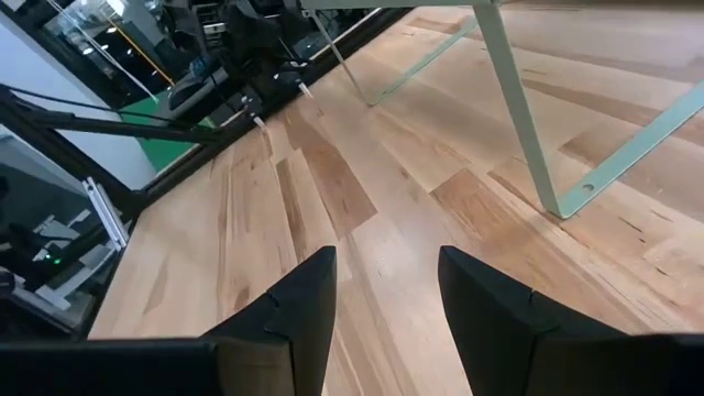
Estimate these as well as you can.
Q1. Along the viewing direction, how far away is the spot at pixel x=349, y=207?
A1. Around 13.8in

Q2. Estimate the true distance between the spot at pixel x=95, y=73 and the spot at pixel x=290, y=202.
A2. Around 147.3in

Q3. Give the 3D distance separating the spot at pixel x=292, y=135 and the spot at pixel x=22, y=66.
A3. Around 134.7in

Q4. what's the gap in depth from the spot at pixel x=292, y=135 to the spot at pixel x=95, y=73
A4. Around 102.1in

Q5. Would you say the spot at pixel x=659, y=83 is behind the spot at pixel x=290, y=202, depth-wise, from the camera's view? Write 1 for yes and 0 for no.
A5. 0

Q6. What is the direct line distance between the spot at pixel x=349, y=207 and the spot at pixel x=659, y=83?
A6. Around 10.3in

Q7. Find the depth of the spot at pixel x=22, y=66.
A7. Around 107.1in

